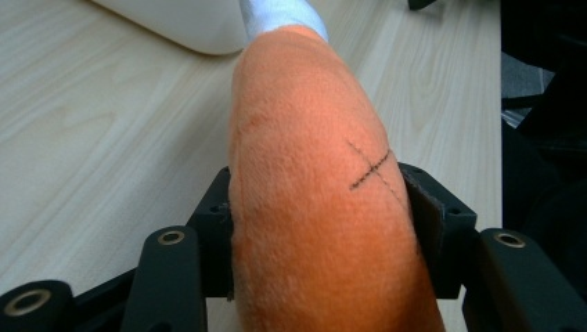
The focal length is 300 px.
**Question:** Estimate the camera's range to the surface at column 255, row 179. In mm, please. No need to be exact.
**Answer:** 75

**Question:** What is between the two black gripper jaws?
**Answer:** An orange plush object

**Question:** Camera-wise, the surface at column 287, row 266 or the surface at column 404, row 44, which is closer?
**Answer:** surface at column 287, row 266

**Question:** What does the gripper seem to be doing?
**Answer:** Grasping a soft orange object

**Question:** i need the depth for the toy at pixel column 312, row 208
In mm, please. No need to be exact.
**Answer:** 68

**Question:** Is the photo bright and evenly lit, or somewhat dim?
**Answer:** Somewhat dim

